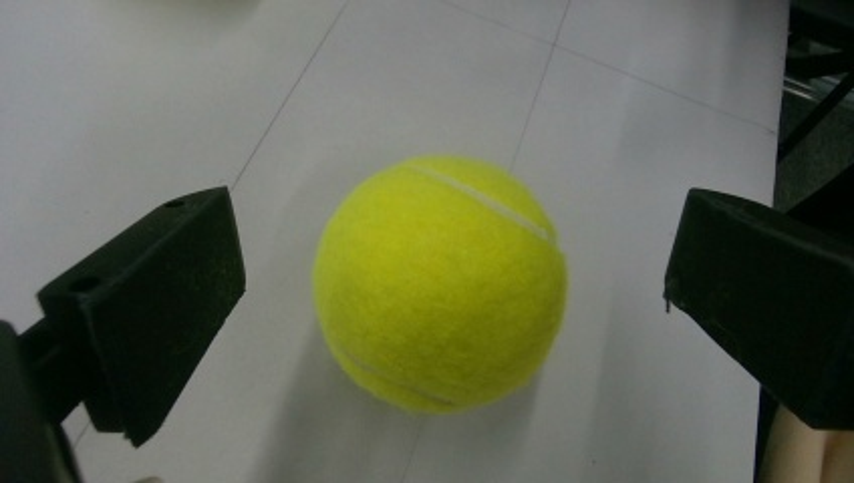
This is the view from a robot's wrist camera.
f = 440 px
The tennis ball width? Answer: 59 mm
